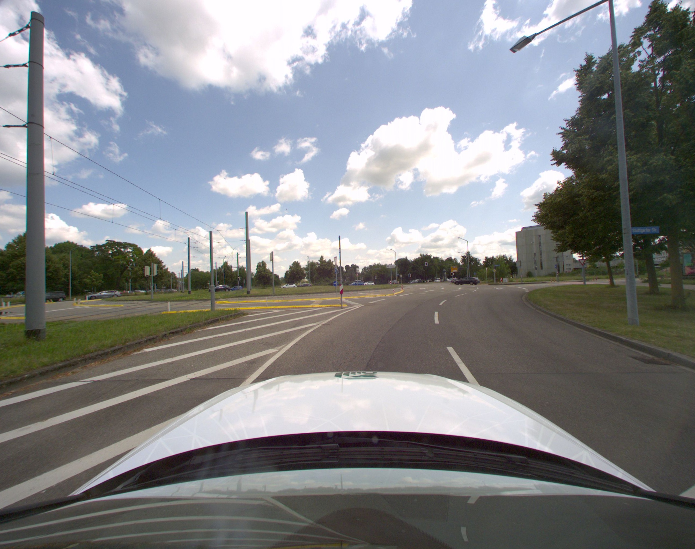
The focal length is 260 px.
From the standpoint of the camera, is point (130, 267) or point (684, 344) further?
point (130, 267)

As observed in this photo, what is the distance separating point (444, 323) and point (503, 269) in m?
58.6

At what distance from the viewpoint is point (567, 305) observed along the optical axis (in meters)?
12.0

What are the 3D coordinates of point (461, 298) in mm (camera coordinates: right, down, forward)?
(7345, 1724, 17537)

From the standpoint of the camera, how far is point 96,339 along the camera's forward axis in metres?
6.06

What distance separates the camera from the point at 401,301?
16.2 meters

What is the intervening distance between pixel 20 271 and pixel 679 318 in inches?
2917

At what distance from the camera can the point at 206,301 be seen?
67.9 ft

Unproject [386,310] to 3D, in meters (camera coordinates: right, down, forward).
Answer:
(1.62, 1.75, 12.23)

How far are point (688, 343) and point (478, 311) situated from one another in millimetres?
6174

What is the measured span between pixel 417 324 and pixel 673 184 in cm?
1104

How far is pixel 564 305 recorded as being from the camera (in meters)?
12.1

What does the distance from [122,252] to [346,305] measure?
73915 mm

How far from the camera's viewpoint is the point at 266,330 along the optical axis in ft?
26.3

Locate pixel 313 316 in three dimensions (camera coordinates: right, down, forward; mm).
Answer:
(-1602, 1764, 10562)

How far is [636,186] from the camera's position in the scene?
8.45 metres

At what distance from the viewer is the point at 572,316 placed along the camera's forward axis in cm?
877

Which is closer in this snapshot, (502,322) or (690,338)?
(690,338)

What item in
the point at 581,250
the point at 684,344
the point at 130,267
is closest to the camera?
the point at 684,344

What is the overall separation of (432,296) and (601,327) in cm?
1300

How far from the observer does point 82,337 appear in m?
6.24

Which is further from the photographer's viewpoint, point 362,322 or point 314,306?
point 314,306

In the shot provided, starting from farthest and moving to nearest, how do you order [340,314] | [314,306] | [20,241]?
[20,241] → [314,306] → [340,314]
